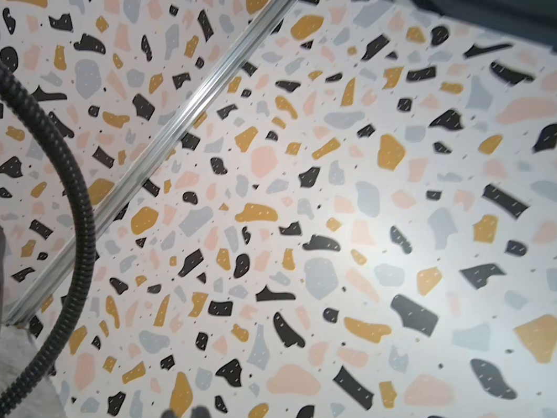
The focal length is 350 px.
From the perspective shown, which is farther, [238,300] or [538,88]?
[538,88]

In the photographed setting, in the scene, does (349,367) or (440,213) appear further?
(440,213)

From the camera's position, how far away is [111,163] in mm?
673

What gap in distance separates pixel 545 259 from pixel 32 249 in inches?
32.21

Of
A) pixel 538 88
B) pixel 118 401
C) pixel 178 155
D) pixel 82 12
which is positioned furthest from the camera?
pixel 178 155

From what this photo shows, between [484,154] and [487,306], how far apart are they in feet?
0.700

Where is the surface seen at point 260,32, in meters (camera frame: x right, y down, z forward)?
(-0.048, -0.356, 0.792)

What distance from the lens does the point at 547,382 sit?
1.632 ft

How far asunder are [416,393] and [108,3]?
69.8 cm

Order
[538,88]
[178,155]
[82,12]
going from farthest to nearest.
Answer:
[178,155] > [538,88] > [82,12]

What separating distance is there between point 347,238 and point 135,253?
1.297ft

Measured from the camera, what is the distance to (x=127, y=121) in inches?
25.94

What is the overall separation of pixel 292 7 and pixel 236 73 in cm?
18.3

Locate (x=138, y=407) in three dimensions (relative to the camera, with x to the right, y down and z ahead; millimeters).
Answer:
(-234, 314, 548)

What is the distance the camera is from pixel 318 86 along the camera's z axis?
0.729 metres

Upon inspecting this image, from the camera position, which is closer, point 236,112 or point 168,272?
point 168,272

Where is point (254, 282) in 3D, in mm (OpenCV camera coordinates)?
(-44, 116, 601)

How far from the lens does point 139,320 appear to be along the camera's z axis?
0.609m

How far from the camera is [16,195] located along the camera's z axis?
544 millimetres

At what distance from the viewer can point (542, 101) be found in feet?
2.104

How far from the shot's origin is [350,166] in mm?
654

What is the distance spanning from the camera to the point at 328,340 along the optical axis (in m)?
0.548

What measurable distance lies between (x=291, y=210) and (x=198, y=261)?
0.608 ft
